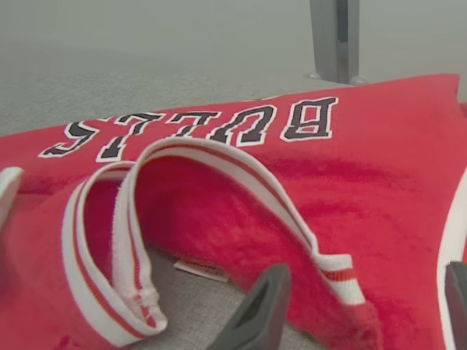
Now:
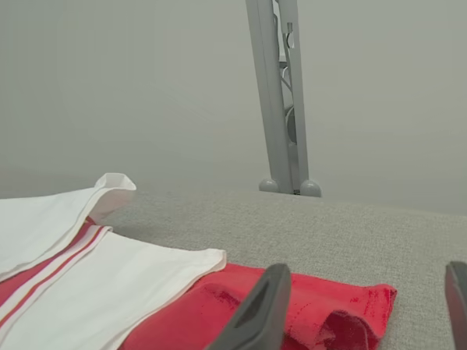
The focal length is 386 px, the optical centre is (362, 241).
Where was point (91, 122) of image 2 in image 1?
out of view
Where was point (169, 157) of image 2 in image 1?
[202, 41]
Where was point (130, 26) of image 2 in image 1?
out of view
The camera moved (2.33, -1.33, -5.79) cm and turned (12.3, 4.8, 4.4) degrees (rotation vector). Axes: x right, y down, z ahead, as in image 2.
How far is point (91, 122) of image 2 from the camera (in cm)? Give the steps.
Same point in image 1: out of view, so can't triangulate
Estimated depth ≈ 72.6 cm
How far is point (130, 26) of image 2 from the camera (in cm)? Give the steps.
Same point in image 1: out of view, so can't triangulate
Estimated depth ≈ 60.8 cm
